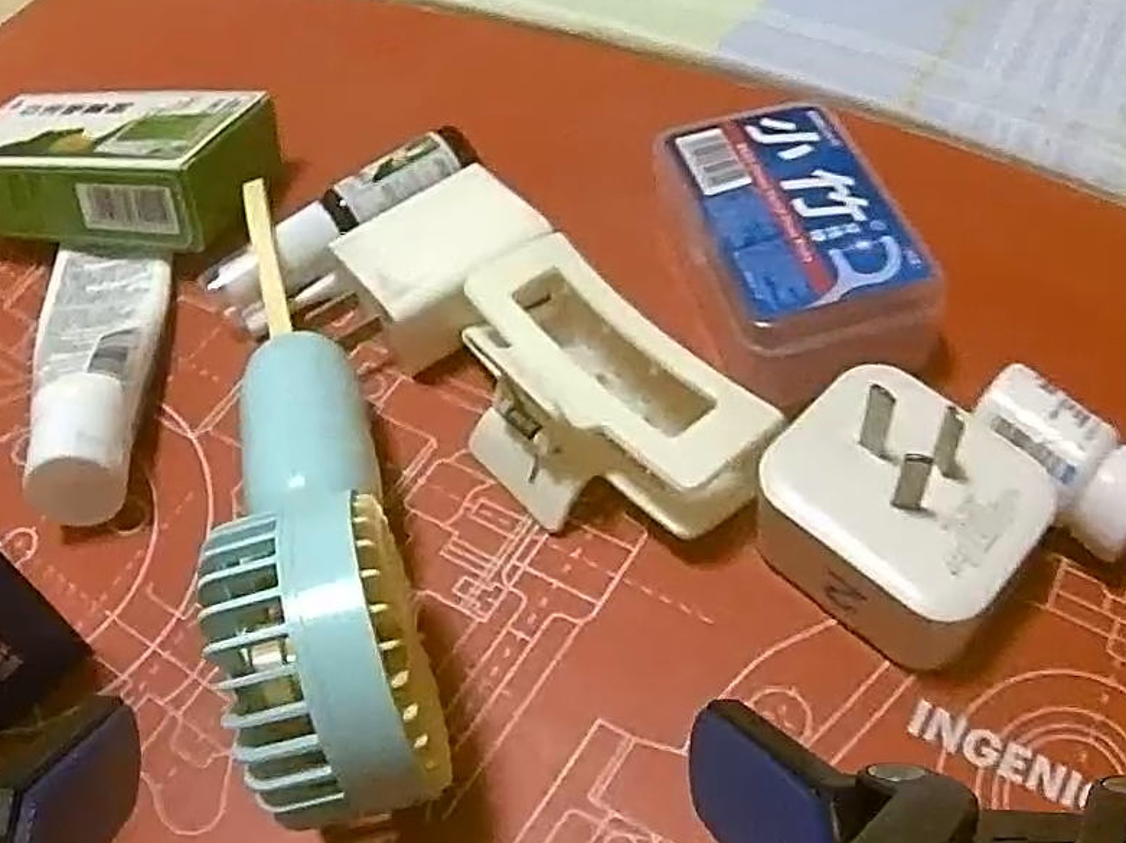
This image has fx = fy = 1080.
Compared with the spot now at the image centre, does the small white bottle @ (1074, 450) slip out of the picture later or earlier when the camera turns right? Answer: Later
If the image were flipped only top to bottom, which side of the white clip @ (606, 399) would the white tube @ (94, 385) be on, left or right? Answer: Left
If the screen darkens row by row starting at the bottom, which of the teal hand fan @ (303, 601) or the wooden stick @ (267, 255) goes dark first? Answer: The teal hand fan
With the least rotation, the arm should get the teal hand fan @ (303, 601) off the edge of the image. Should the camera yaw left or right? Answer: Right
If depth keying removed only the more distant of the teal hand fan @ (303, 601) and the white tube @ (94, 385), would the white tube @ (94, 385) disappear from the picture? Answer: Yes
